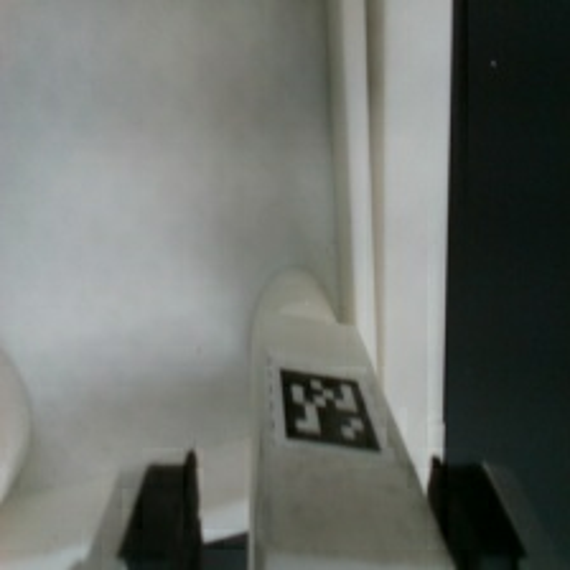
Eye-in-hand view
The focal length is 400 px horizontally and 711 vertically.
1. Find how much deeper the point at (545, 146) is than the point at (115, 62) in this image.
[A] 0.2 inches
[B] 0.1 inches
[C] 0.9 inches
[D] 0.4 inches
C
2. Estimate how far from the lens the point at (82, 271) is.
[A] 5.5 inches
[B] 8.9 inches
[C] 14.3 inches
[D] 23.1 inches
A
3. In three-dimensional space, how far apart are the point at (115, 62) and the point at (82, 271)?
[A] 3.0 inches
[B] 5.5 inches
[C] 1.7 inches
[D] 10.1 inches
C
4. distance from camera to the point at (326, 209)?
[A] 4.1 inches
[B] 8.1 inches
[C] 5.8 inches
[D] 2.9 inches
C
